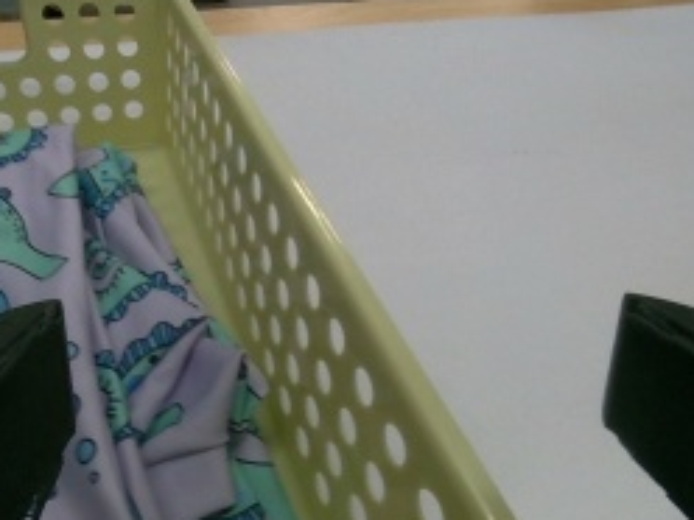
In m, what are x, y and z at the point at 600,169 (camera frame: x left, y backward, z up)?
(-0.138, -0.356, 0.050)

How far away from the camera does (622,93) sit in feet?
1.42

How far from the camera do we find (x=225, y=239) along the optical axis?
22.2 cm

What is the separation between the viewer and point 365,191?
12.10 inches

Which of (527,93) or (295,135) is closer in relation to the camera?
(295,135)

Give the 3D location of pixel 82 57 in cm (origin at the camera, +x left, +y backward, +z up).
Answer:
(11.9, -26.3, 9.1)

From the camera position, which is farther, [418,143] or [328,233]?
[418,143]

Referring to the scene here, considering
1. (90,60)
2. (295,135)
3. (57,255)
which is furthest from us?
(295,135)

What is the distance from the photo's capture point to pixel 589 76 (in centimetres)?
44.6

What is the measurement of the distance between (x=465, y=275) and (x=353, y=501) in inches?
5.75

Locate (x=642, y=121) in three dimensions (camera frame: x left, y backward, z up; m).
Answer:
(-0.181, -0.405, 0.086)

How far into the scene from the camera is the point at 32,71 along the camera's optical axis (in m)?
0.26

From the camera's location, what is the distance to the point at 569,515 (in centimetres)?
19.7

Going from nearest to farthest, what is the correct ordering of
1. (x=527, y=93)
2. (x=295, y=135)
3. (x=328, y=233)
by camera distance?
(x=328, y=233) → (x=295, y=135) → (x=527, y=93)

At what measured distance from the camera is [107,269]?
0.652ft

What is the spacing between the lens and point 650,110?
1.377 ft

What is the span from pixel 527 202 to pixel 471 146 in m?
0.05

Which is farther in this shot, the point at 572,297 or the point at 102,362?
the point at 572,297

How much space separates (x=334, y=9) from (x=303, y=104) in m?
0.20

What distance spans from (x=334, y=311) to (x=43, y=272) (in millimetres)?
97

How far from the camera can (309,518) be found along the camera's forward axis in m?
0.17

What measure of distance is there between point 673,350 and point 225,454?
0.394 ft

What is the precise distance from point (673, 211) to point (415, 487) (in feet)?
0.90
